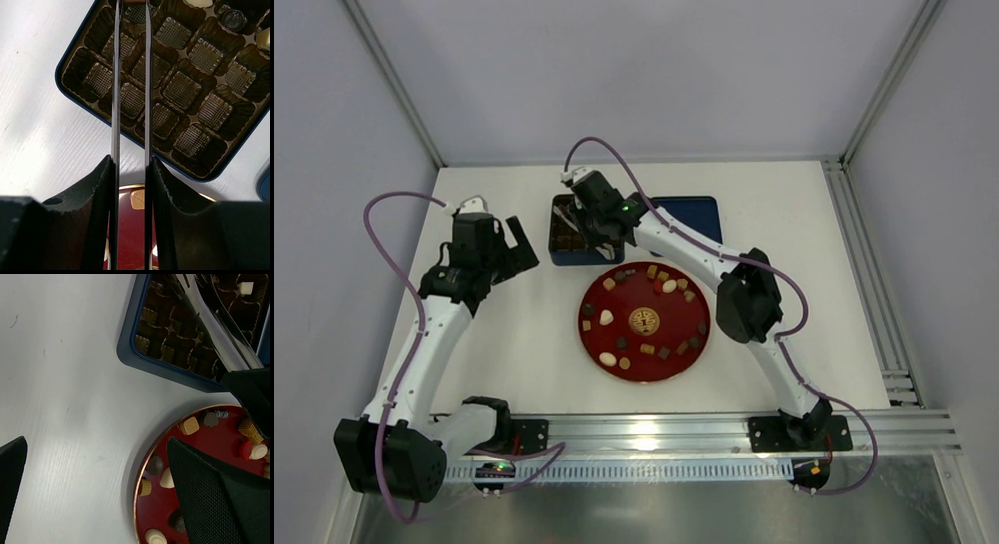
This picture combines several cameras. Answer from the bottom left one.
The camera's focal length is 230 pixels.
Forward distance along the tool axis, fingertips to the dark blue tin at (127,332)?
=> 0.188 m
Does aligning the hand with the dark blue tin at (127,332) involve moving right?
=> yes
